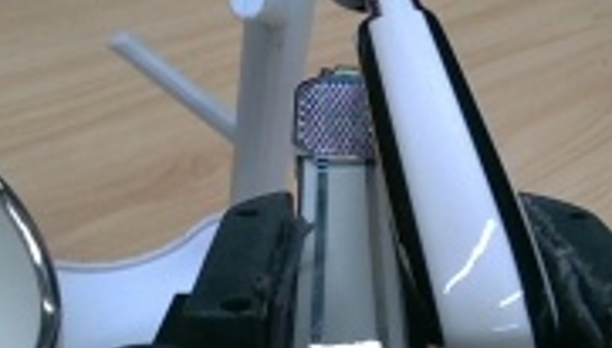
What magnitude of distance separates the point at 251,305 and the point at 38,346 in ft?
0.459

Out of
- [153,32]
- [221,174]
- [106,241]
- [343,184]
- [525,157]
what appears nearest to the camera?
[343,184]

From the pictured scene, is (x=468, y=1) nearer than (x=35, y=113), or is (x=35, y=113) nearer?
(x=35, y=113)

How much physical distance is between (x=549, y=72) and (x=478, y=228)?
380mm

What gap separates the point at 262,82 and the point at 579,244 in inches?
5.37

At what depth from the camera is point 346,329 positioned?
8.8 cm

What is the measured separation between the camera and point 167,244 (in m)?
0.313

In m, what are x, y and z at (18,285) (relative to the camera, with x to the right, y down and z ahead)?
(-0.087, 0.034, 0.222)

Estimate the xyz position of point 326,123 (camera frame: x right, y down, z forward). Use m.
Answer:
(0.004, -0.009, 0.126)

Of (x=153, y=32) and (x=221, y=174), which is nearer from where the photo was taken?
(x=221, y=174)

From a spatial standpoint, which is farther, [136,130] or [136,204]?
[136,130]

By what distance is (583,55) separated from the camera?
0.454m

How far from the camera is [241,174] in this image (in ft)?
0.768

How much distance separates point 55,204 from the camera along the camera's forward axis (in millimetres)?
320

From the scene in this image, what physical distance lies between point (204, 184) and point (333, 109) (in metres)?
0.221

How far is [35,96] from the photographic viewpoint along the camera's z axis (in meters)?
0.367

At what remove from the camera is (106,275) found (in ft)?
0.929

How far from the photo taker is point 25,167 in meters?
0.334

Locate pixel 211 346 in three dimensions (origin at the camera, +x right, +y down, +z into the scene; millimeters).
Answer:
(-10, 18, 74)

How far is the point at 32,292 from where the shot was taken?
210mm

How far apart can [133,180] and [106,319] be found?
0.275ft

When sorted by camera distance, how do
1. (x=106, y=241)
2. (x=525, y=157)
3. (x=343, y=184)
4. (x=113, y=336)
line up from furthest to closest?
(x=525, y=157)
(x=106, y=241)
(x=113, y=336)
(x=343, y=184)

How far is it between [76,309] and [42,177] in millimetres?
84
